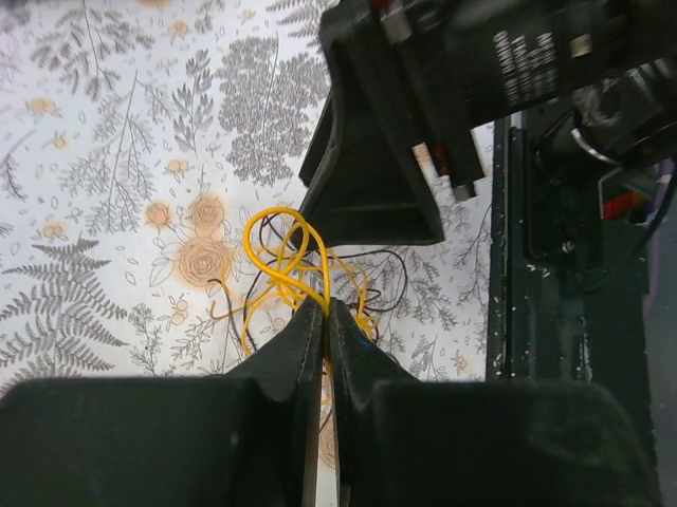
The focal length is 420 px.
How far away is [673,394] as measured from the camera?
0.340 meters

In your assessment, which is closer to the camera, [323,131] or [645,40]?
[645,40]

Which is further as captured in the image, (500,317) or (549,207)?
(549,207)

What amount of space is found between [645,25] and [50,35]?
0.445 m

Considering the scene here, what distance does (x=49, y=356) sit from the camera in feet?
0.980

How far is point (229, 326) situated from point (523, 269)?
0.252m

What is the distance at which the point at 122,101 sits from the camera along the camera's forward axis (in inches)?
14.17

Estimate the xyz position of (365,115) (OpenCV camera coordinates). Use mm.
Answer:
(13, -51, 150)

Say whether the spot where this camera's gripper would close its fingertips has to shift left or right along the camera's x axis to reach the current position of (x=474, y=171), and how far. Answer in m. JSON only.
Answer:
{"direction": "right", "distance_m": 0.061}

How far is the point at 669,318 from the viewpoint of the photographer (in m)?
0.358

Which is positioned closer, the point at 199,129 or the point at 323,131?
the point at 323,131

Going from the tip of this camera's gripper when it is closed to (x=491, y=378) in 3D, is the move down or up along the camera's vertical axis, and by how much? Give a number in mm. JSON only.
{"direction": "down", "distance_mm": 79}

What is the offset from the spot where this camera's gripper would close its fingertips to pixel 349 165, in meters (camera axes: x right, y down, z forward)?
(0.009, -0.056, 0.021)

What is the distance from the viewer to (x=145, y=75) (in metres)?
0.369

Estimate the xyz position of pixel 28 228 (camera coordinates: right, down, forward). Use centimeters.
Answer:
(-23.7, -2.3, 32.2)

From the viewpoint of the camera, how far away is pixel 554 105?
40.0 centimetres

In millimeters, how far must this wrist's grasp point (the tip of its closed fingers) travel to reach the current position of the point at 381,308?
191

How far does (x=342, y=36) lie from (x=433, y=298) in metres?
0.254

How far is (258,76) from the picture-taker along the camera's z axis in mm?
381

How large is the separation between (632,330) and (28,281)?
49.0 cm

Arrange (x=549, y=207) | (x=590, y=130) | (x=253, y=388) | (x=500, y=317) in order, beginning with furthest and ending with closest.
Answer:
(x=549, y=207) → (x=500, y=317) → (x=590, y=130) → (x=253, y=388)

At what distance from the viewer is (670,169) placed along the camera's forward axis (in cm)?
39.6

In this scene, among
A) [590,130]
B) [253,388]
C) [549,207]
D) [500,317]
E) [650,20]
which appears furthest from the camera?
[549,207]

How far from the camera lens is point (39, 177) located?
33.4 cm

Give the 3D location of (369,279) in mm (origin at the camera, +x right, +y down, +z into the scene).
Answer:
(32, 18, 340)

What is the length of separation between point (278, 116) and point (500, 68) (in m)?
0.256

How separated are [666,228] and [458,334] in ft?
0.770
